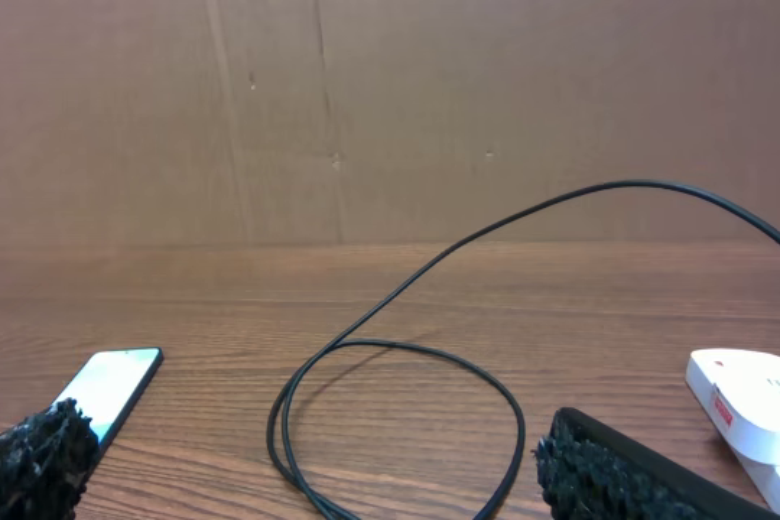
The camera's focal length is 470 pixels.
How far away from the fingertips is the phone at [113, 377]? Report lengths in inches. Format: JSON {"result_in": 15.6}
How far must I push the gripper forward so the fingertips line up with the narrow white power strip? Report lengths in inches. Format: JSON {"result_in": 5.3}
How far should you strafe to line up with the narrow white power strip? Report lengths in inches. Format: JSON Use signs: + is right. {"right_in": 9.5}
